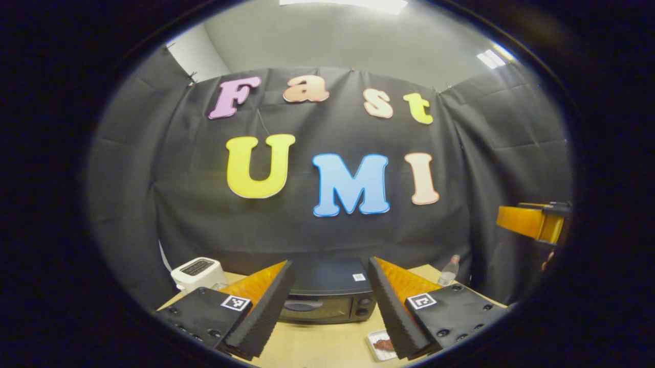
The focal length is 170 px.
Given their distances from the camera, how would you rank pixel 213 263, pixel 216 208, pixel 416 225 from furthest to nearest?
pixel 416 225 → pixel 216 208 → pixel 213 263

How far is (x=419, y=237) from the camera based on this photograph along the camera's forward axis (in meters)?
0.731

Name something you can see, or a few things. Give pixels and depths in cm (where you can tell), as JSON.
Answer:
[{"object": "worktop", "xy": [317, 347]}, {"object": "toaster", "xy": [198, 272]}, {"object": "electric oven", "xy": [327, 296], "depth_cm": 32.6}]

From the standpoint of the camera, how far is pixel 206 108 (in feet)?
2.162

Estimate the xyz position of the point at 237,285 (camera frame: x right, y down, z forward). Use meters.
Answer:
(-0.064, 0.079, 0.082)

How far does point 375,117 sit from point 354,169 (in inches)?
14.36

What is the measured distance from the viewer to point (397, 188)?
77.7 cm

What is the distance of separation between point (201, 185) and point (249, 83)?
2.373 feet

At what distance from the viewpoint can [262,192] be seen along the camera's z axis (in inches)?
27.13

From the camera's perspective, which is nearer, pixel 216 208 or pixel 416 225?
pixel 216 208

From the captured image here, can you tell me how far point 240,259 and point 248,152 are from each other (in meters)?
0.594

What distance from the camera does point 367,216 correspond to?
750mm

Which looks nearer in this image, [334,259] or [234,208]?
[334,259]

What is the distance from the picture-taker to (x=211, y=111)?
66.6 cm

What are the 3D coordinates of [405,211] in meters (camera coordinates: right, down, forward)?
(0.398, 0.139, 0.767)

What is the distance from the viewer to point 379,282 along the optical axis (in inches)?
3.86

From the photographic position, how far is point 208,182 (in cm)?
64.3

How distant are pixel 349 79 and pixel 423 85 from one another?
27.80 inches
